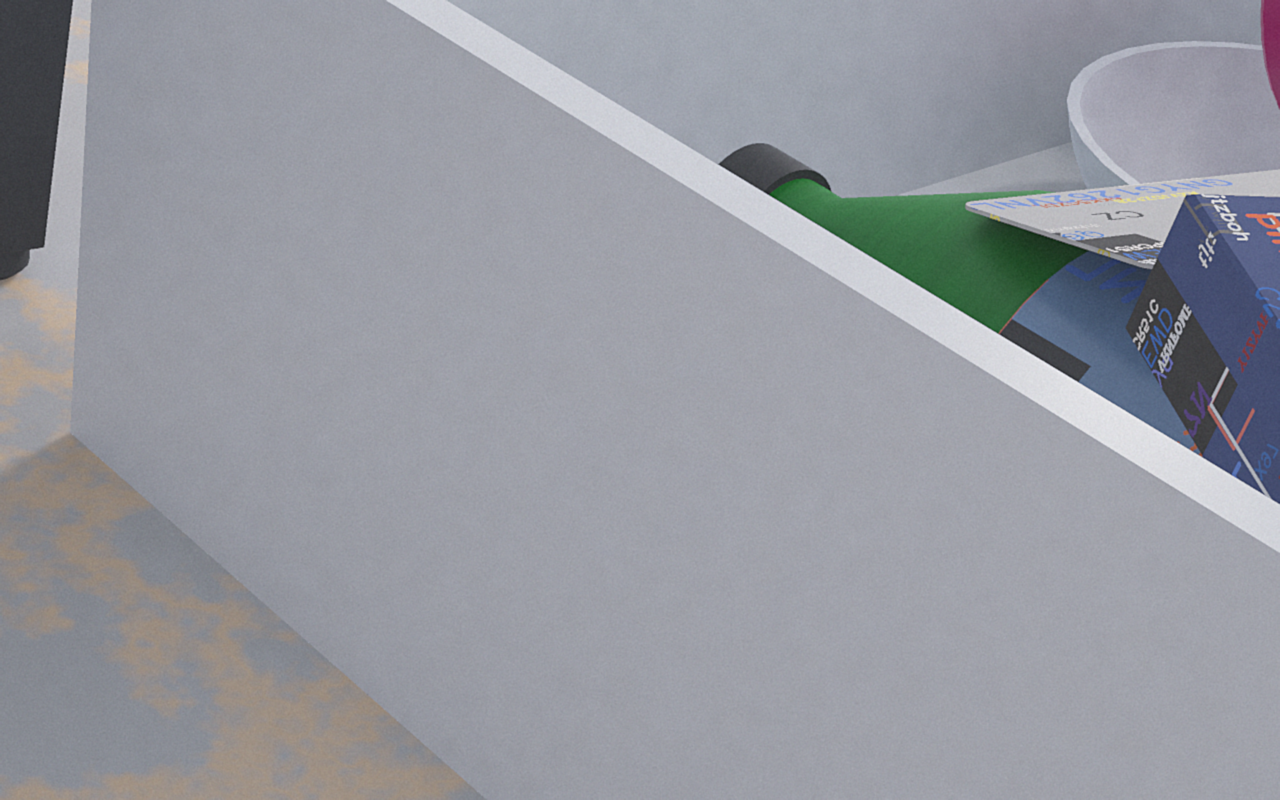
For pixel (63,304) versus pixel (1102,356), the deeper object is pixel (63,304).
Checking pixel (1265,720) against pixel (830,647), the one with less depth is pixel (1265,720).
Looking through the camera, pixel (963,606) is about thirty-two centimetres away.
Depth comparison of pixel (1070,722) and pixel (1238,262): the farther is pixel (1238,262).
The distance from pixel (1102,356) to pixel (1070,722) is thirteen centimetres.
